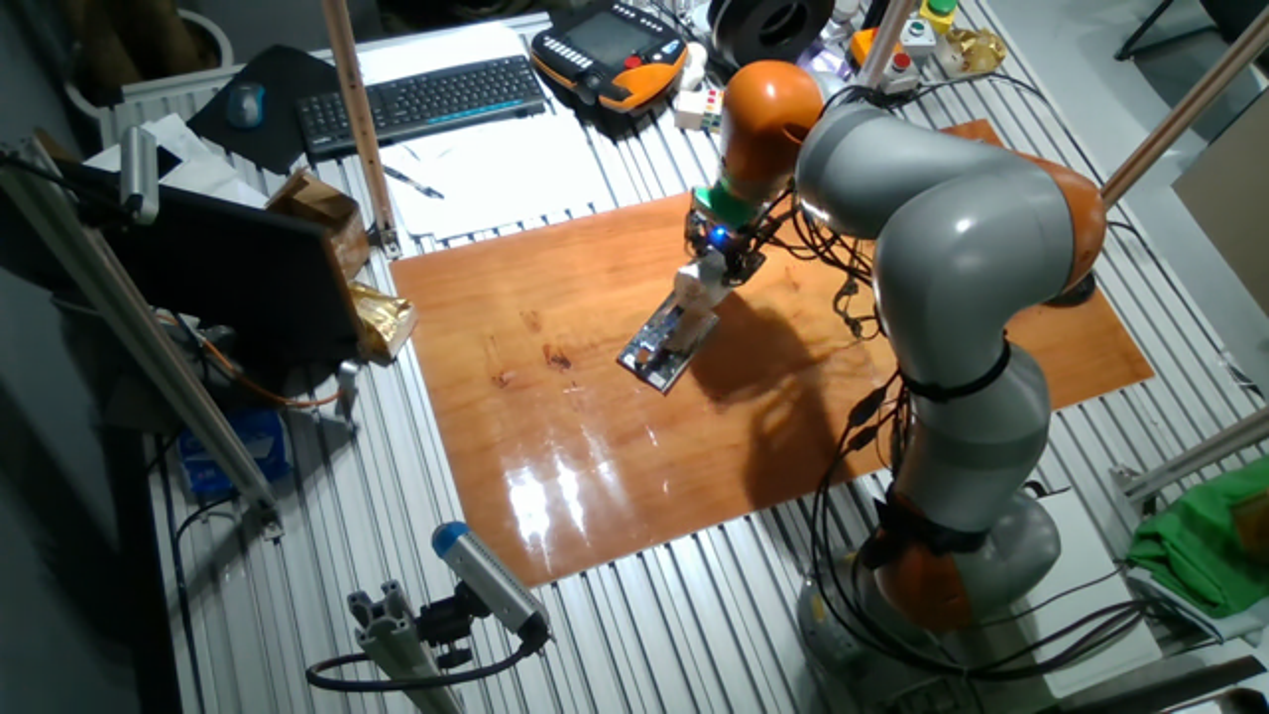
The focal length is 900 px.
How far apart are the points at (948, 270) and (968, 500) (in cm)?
26.7
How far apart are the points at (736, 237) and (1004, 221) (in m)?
0.578
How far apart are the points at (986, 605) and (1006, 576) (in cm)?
3.8
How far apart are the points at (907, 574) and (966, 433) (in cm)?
17.8
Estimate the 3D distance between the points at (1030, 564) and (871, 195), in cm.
43.5
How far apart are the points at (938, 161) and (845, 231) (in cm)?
12.3
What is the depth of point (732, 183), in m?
1.206
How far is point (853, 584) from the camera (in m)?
1.181
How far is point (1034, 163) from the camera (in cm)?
82.6
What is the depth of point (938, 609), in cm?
95.3
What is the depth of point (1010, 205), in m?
0.776
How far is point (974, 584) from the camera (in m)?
0.940
